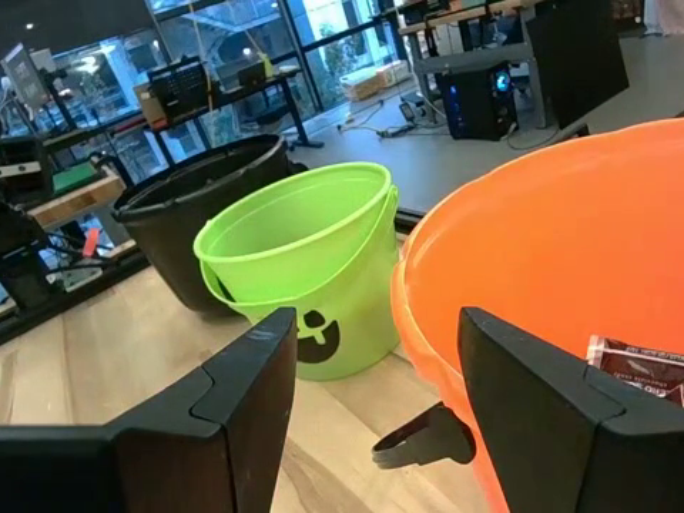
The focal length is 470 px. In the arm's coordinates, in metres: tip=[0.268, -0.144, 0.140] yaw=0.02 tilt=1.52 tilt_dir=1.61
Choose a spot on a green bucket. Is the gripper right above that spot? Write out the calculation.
Green bucket: at (288, 257)
Where the gripper would land: below the picture
Offset right in the picture ≈ -0.058 m
Offset up in the picture ≈ 0.155 m
Picture right, in the arm's axes = (cos(yaw), sin(yaw)) = (cos(0.02), sin(0.02)) = (1.000, 0.020)
Picture up, in the arm's axes = (-sin(yaw), cos(yaw)) = (-0.020, 1.000)
Move = offset right × picture right + offset up × picture up = -0.058 × (1.000, 0.020) + 0.155 × (-0.020, 1.000) = (-0.061, 0.154) m
Target = tip + move = (0.268, -0.144) + (-0.061, 0.154) = (0.207, 0.010) m
Length of the move = √((-0.061)² + 0.154²) = 0.166 m
Lined up (within 0.02 m)? 0.166 ≥ 0.02, so no
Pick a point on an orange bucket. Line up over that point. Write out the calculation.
Orange bucket: at (624, 237)
Where the gripper would land: below the picture
Offset right in the picture ≈ 0.112 m
Offset up in the picture ≈ 0.118 m
Picture right, in the arm's axes = (cos(yaw), sin(yaw)) = (cos(0.02), sin(0.02)) = (1.000, 0.020)
Picture up, in the arm's axes = (-sin(yaw), cos(yaw)) = (-0.020, 1.000)
Move = offset right × picture right + offset up × picture up = 0.112 × (1.000, 0.020) + 0.118 × (-0.020, 1.000) = (0.110, 0.120) m
Target = tip + move = (0.268, -0.144) + (0.110, 0.120) = (0.378, -0.024) m
Length of the move = √(0.110² + 0.120²) = 0.163 m
Lined up before the move (within 0.02 m)? 0.163 ≥ 0.02, so no
